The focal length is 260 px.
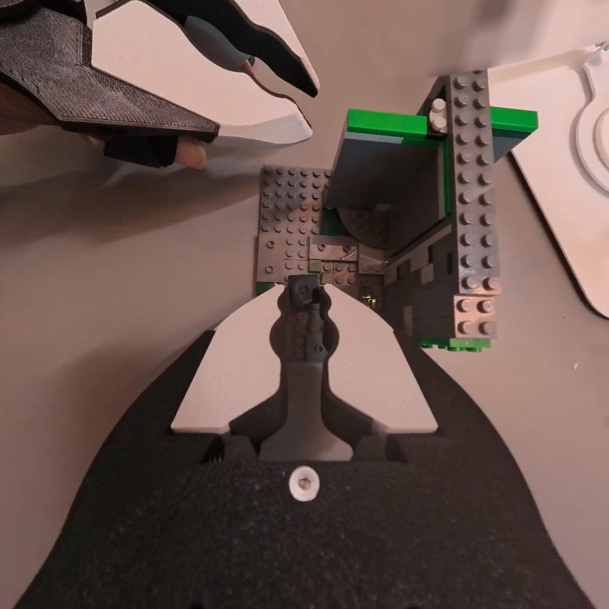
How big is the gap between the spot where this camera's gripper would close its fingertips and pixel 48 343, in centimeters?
15.6

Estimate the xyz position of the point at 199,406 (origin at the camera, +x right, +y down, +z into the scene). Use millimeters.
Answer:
(-28, 27, 68)

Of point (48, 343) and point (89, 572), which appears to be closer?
point (89, 572)

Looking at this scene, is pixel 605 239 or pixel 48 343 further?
pixel 605 239

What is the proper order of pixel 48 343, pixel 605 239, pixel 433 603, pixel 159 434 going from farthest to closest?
pixel 605 239
pixel 48 343
pixel 159 434
pixel 433 603

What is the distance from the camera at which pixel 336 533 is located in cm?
4.3

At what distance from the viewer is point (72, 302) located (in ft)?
0.511

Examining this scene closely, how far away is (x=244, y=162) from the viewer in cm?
17.3

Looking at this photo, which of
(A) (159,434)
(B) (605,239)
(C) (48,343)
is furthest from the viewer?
(B) (605,239)

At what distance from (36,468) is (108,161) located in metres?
0.189

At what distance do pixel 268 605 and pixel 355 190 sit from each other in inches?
6.11

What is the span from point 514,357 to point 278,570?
0.195 m

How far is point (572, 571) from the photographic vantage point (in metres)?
0.157

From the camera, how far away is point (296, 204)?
0.557 feet

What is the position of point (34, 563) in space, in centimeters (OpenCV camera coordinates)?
(-14.7, 14.1, 13.9)

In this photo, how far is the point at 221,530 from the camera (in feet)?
0.143

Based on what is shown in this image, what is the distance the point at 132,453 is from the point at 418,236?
13.2cm

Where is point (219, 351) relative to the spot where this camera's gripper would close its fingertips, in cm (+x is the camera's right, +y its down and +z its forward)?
(-2.8, 2.4, -5.9)

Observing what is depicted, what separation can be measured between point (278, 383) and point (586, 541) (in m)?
0.239

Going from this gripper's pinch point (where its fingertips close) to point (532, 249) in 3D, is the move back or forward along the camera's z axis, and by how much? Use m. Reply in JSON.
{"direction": "forward", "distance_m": 0.036}

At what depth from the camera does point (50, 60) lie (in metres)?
0.076

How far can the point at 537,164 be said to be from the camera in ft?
0.602

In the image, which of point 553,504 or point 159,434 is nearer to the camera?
point 159,434

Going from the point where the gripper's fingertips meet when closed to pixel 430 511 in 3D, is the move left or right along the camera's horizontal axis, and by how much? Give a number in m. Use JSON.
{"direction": "right", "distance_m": 0.023}

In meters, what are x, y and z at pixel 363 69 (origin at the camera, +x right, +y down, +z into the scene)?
(0.044, -0.172, 0.187)

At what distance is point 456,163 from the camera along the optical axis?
0.320 ft
